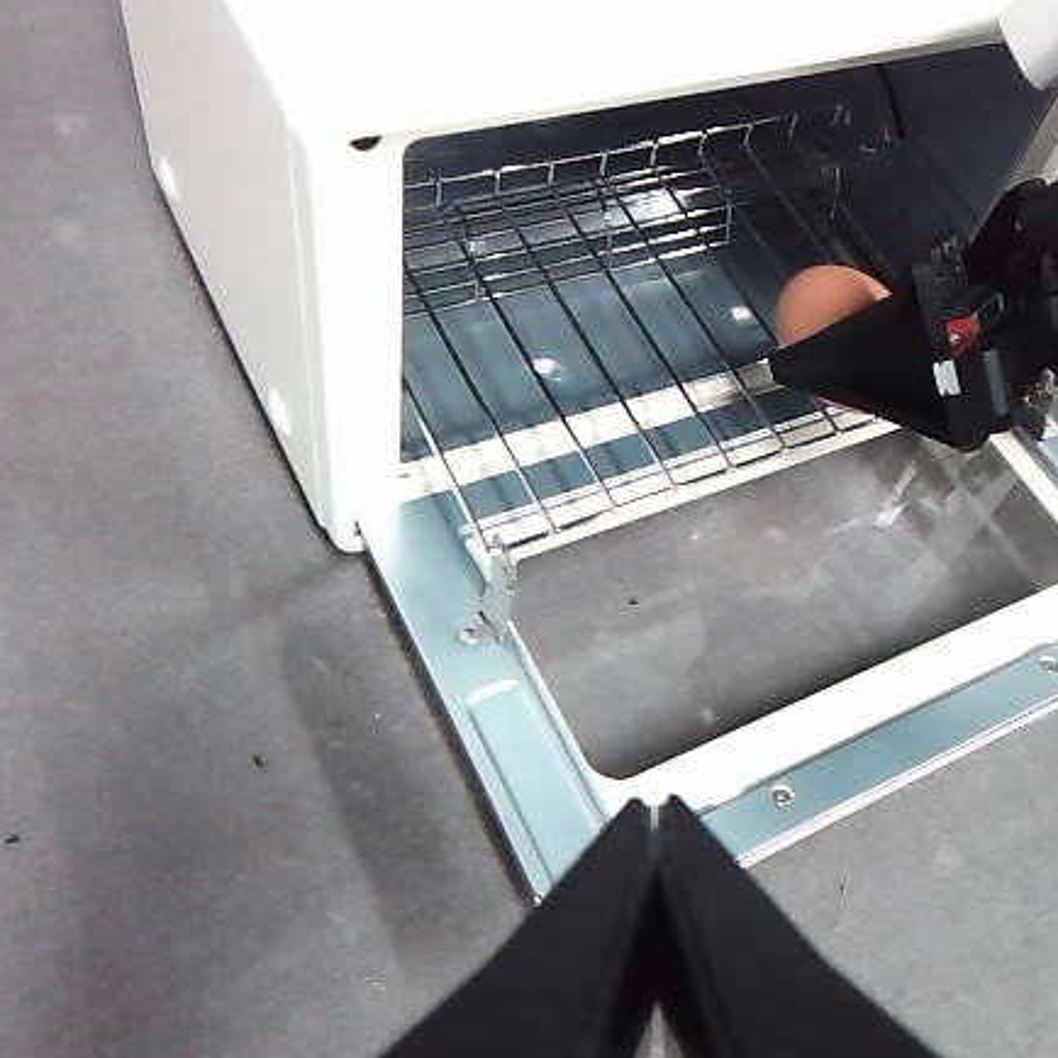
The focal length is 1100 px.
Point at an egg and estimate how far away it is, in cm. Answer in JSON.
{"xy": [820, 296], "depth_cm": 43.3}
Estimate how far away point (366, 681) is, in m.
0.393
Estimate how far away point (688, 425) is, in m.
0.436
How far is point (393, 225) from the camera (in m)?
0.273
